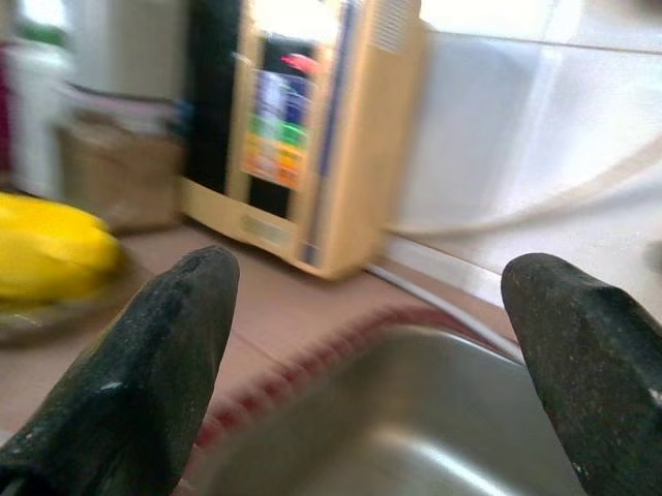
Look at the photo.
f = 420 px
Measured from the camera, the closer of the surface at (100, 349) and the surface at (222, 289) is the surface at (100, 349).
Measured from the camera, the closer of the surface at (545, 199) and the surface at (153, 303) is the surface at (153, 303).
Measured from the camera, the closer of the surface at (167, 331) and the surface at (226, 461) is the surface at (167, 331).
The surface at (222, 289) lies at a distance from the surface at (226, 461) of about 20.6 cm.
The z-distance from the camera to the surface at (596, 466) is 6.8 cm.
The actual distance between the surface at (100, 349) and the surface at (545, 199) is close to 44.2 cm.
